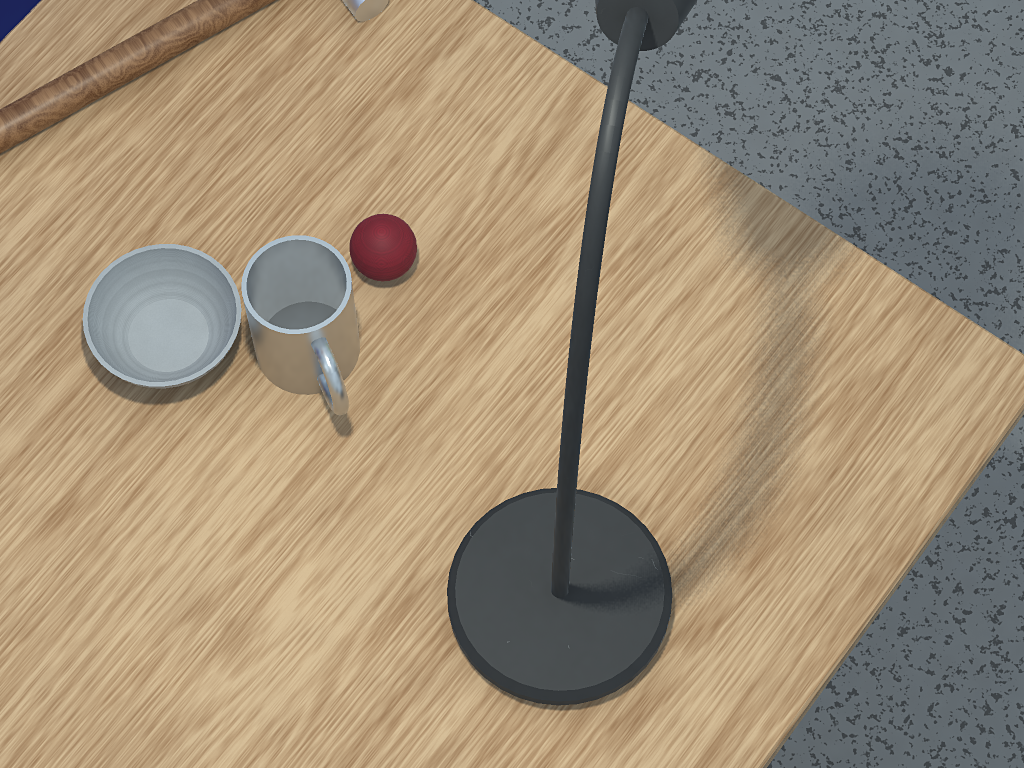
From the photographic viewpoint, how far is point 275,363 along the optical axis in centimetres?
148.7

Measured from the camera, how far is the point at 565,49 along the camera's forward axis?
2.36 metres

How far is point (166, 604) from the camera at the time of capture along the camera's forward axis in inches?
57.64

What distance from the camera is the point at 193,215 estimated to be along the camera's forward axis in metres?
1.57

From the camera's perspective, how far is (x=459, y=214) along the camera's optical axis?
1572 mm

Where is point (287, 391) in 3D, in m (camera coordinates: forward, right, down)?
(1.521, -0.140, 0.005)

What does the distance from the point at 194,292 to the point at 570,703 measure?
0.36 m

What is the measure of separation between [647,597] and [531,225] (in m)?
0.27

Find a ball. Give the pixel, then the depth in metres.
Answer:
(383, 247), 1.517 metres

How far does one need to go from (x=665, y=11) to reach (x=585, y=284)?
0.449ft

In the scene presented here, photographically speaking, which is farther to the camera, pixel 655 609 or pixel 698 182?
pixel 698 182

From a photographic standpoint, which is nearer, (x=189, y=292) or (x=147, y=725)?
(x=147, y=725)

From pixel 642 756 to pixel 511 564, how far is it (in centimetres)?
13.8

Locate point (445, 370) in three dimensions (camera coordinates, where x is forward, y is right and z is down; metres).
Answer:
(1.527, -0.042, -0.008)

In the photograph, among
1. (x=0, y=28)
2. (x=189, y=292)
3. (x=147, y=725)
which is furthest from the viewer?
(x=0, y=28)

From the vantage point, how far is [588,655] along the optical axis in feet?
4.70

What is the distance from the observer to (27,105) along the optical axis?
157.6 cm

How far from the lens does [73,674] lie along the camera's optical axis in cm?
144.6
